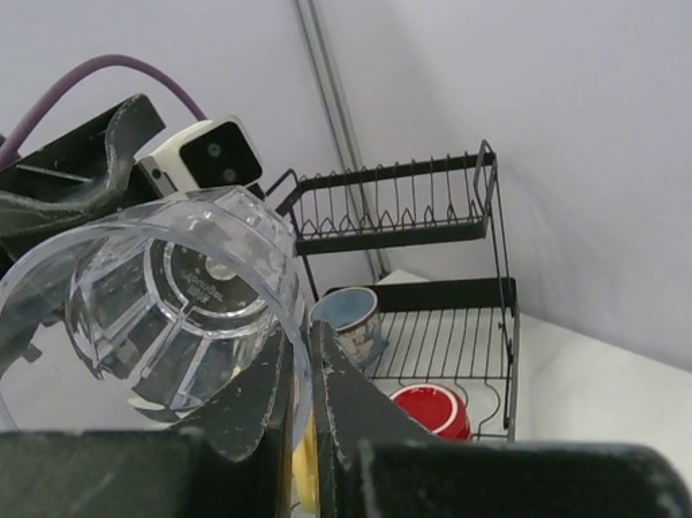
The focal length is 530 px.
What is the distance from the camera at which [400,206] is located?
2.888ft

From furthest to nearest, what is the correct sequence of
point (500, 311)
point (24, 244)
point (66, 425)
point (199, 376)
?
point (500, 311) > point (24, 244) > point (199, 376) > point (66, 425)

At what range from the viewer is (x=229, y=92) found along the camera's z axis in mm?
770

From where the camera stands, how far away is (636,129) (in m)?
0.527

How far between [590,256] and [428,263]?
302mm

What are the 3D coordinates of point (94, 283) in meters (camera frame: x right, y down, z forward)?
(-0.074, 0.007, 0.151)

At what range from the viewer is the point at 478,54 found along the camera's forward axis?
627mm

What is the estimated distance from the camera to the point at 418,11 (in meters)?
0.666

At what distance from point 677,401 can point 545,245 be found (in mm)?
225

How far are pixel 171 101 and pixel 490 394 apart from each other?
0.567 metres

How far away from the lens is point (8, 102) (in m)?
0.607

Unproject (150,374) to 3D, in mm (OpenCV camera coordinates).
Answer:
(-61, 36, 162)

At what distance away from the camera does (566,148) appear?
59.7cm

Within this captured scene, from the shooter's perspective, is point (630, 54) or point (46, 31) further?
point (46, 31)

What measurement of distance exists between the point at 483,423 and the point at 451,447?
0.598 meters

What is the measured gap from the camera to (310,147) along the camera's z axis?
87.5 cm

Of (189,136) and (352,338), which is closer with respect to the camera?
(189,136)

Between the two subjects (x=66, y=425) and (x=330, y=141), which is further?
(x=330, y=141)

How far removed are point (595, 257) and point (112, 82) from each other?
0.641 metres

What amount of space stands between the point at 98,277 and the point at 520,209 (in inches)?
24.32

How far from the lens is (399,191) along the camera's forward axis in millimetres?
871

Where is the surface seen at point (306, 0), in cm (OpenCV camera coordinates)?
(-6.0, -39.2, 79.6)

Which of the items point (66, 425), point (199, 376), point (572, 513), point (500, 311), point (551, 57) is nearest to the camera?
point (572, 513)
